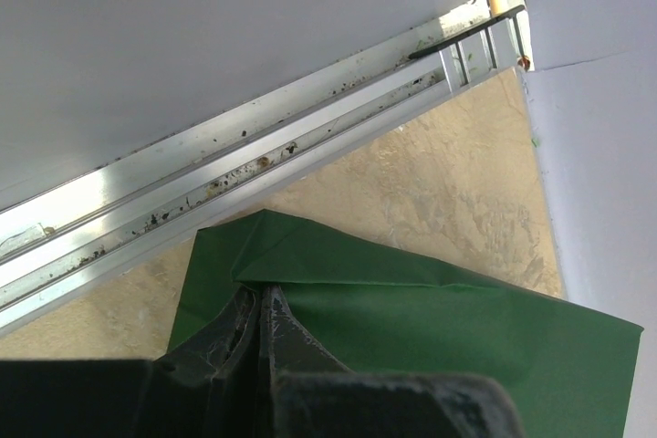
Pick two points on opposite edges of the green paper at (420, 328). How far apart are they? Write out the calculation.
Physical size: about 24.1 cm
Opposite edges: (188, 271), (631, 381)
Size in pixels = sqrt((631 - 188)^2 + (381 - 271)^2) = 456 px
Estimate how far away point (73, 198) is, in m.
0.212
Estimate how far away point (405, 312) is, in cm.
17.6
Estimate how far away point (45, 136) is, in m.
0.204
